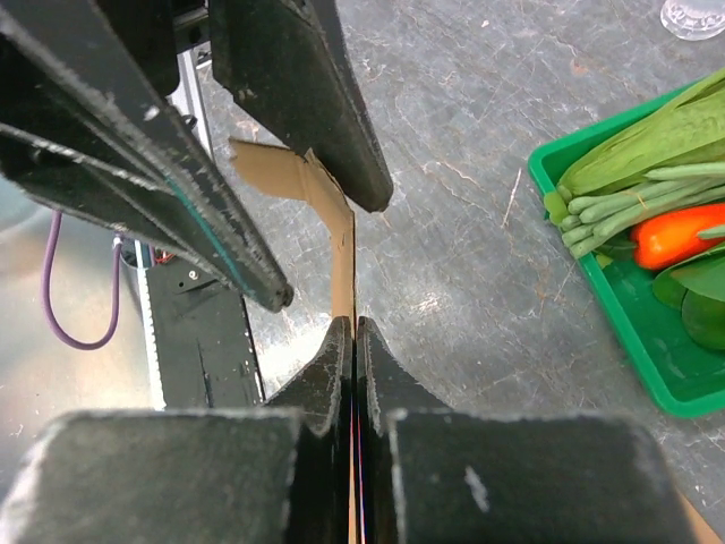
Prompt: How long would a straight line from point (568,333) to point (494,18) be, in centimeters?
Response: Approximately 38.2 centimeters.

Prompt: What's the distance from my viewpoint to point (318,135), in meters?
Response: I'd say 0.132 meters.

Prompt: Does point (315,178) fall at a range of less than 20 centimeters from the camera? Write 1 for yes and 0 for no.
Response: 1

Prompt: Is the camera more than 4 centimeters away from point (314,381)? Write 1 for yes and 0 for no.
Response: 1

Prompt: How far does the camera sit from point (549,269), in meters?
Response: I'd say 0.427 meters.

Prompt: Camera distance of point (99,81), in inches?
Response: It's about 3.1 inches away.

